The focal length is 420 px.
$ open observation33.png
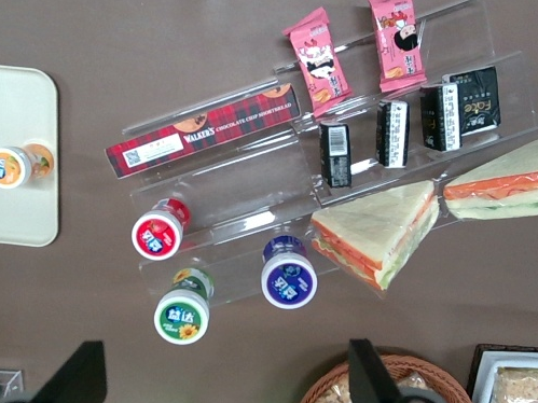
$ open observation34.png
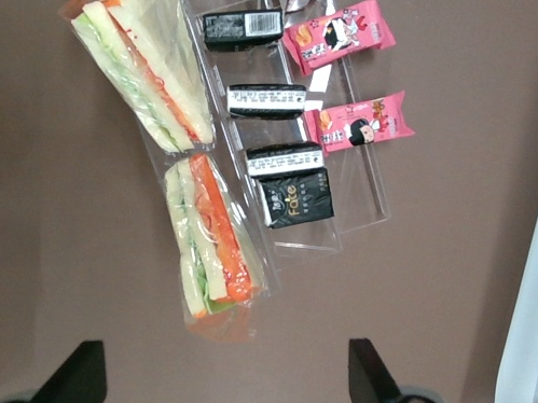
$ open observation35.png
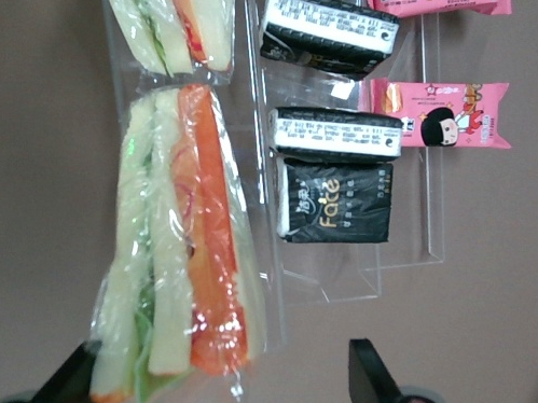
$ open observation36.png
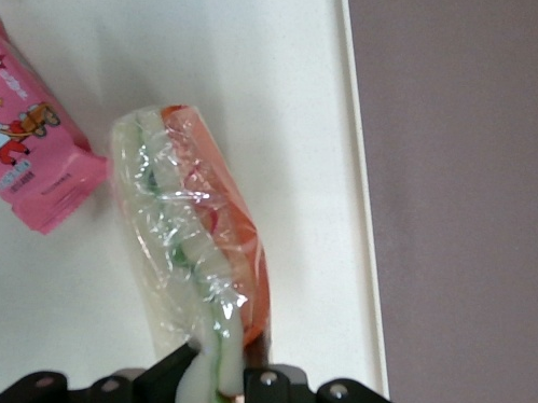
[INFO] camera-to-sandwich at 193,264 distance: 0.139 m
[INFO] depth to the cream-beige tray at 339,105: 0.234 m
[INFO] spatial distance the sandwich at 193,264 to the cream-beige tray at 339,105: 0.137 m
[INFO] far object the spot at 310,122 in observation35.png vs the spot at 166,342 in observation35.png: the spot at 310,122 in observation35.png
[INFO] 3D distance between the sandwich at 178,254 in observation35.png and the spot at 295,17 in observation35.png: 0.147 m
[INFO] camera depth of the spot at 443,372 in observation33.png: 0.640 m
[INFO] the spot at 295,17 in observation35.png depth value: 0.225 m
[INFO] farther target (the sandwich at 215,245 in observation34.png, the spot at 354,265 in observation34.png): the spot at 354,265 in observation34.png
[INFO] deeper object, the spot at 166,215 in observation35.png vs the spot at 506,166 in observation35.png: the spot at 506,166 in observation35.png
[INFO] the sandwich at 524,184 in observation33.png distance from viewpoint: 0.410 m
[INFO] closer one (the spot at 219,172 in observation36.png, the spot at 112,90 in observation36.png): the spot at 219,172 in observation36.png
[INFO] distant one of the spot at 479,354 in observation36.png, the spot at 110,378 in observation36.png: the spot at 479,354 in observation36.png
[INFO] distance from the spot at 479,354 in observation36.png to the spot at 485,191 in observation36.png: 0.100 m
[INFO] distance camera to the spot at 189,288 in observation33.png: 0.437 m
